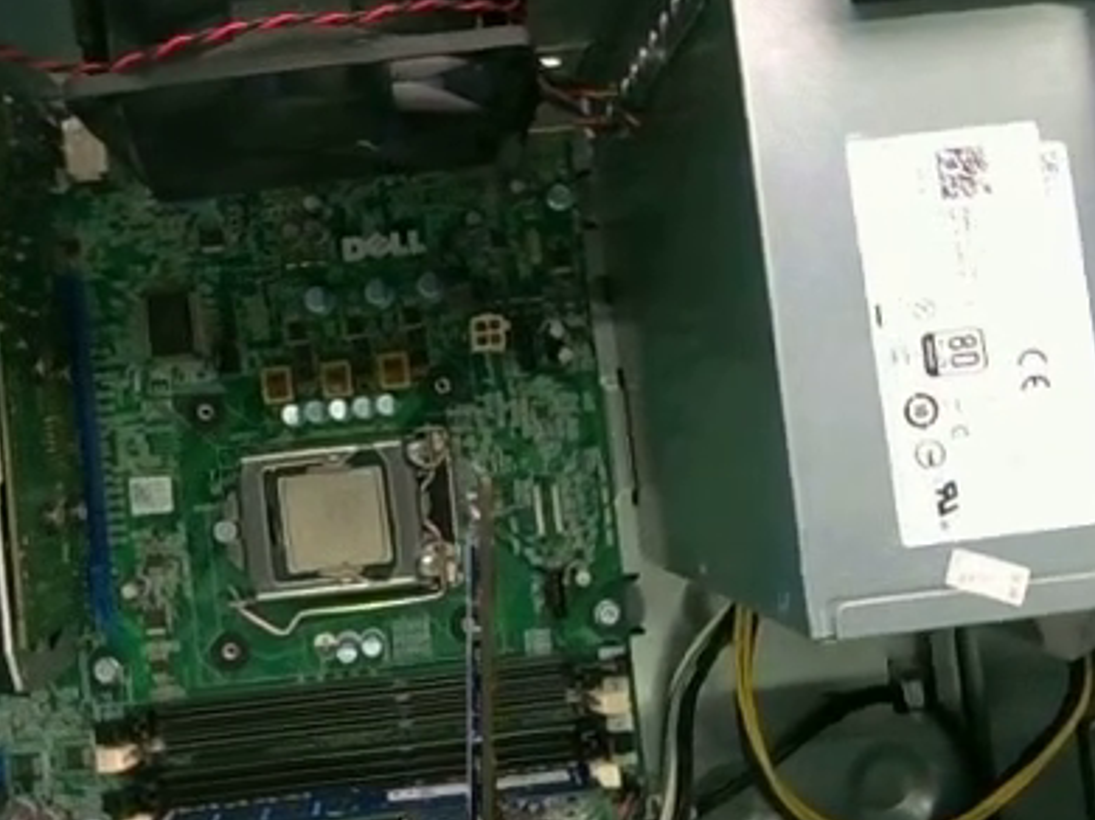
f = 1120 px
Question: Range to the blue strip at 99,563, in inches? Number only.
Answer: 13.3

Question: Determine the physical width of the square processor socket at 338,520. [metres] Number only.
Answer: 0.045

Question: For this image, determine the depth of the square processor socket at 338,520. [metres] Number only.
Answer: 0.344

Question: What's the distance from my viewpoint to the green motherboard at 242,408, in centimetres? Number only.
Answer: 35.0

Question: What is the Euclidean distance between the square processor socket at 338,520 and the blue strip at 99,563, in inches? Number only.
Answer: 2.9

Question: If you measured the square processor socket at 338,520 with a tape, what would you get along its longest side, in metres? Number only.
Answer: 0.065

